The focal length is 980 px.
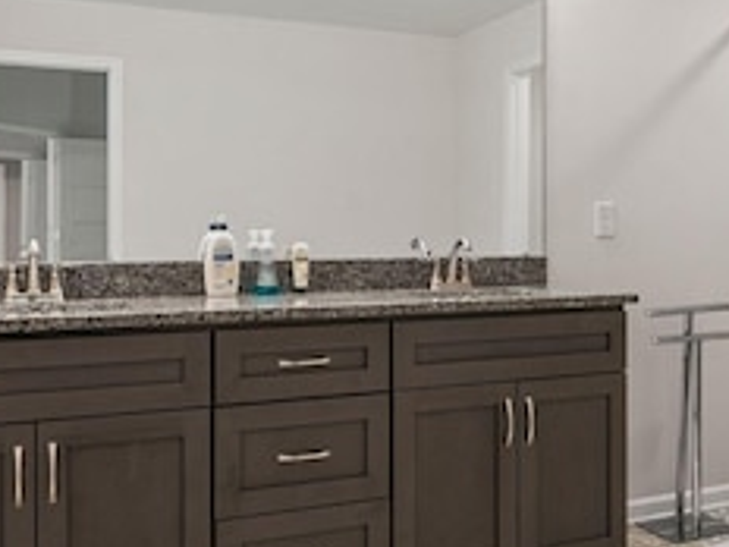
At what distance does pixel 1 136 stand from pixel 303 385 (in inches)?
43.0

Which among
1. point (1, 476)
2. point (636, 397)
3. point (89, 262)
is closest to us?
point (1, 476)

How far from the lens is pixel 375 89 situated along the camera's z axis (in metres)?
3.17

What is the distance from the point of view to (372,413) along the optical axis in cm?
261

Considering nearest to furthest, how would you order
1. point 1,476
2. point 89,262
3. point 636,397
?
1. point 1,476
2. point 89,262
3. point 636,397

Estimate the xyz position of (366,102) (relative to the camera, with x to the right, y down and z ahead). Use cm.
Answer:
(2, -56, 316)

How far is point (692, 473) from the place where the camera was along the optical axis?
3.62m

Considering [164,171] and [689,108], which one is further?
[689,108]

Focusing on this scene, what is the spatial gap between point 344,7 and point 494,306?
1.12 meters

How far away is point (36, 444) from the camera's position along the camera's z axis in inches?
92.0

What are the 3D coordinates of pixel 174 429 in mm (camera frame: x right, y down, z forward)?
(-431, 360, 2435)

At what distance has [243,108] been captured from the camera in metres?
3.03

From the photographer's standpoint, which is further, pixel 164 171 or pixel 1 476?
pixel 164 171

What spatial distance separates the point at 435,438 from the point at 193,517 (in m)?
0.64

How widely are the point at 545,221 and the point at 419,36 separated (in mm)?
787

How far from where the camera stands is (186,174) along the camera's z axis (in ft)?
9.75

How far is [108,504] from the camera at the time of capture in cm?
239

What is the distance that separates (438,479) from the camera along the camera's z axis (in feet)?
8.83

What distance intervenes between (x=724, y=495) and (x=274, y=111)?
90.0 inches

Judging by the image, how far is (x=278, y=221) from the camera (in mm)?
3070

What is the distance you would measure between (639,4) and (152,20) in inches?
69.7

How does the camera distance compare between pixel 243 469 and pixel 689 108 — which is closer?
pixel 243 469

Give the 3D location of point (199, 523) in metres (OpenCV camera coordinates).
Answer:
(-0.37, 0.59, 2.46)
